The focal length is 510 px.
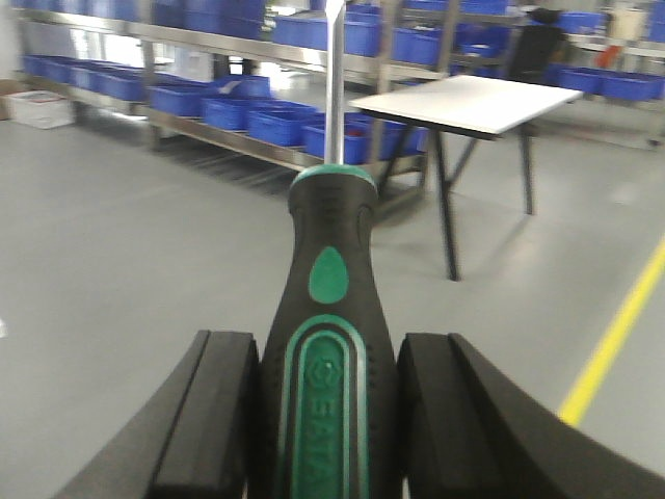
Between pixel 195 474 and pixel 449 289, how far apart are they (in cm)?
224.8

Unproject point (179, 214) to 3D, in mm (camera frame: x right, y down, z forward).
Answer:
(-842, -98, 2861)

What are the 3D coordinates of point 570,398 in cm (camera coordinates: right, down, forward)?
(77.4, 53.7, 167.4)

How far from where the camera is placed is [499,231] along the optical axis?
9.191ft

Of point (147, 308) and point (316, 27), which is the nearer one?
point (147, 308)

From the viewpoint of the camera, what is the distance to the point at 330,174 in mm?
133

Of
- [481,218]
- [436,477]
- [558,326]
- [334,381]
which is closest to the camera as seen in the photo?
[436,477]

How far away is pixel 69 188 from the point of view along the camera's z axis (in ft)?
10.174

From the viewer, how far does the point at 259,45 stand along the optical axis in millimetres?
2629

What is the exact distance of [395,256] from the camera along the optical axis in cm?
250.1

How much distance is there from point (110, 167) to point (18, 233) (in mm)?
1014

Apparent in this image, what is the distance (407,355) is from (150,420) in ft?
0.159

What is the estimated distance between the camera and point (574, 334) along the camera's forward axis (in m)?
1.992

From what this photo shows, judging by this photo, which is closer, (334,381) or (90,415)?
(334,381)

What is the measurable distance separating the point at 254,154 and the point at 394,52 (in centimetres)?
97.1

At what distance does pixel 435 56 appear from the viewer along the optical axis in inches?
111.48

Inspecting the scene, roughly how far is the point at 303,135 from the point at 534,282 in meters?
1.476

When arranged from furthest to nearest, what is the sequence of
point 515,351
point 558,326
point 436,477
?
point 558,326
point 515,351
point 436,477

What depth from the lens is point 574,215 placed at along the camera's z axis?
10.031 feet

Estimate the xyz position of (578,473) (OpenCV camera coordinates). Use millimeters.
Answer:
(33, 32, 68)

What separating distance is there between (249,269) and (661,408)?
1.635m

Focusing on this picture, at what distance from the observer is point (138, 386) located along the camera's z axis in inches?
65.53

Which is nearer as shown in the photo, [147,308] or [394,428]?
[394,428]
